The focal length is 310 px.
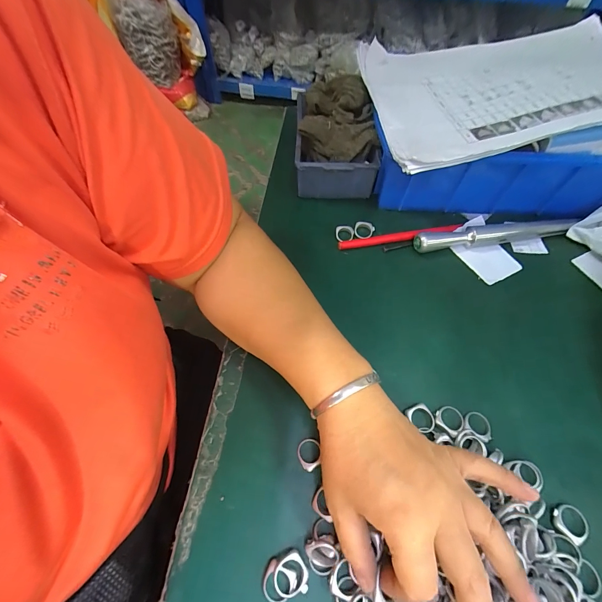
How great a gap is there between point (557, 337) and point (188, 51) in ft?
7.612

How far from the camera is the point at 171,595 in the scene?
20.3 centimetres

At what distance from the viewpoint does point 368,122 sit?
0.335 m

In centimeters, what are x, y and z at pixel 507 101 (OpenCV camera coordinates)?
(20.4, -19.7, 30.4)

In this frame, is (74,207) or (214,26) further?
(214,26)

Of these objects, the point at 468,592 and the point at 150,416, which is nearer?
the point at 468,592

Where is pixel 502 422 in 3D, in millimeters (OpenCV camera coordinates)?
(169, 102, 258)

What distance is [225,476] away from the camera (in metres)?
0.237

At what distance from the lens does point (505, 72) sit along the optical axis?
32.9 cm

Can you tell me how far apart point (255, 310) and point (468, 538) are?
0.615ft

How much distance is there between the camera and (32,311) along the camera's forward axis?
0.470 ft

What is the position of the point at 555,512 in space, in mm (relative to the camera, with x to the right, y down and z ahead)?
(187, 156, 226)

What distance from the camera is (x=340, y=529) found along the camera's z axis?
18.9 centimetres

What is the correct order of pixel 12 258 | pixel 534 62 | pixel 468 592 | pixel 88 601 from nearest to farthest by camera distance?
pixel 12 258 → pixel 468 592 → pixel 88 601 → pixel 534 62

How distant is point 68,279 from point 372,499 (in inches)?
7.67

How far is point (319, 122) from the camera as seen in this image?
0.358m

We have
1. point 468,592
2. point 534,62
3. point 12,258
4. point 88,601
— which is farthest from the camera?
point 534,62

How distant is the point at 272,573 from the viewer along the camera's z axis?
20.6cm

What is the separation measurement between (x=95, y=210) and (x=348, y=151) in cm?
27.6

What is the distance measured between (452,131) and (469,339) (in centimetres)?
19.8

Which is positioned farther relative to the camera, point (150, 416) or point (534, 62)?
point (534, 62)

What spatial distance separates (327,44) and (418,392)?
2078 millimetres

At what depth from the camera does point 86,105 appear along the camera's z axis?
13.2 cm
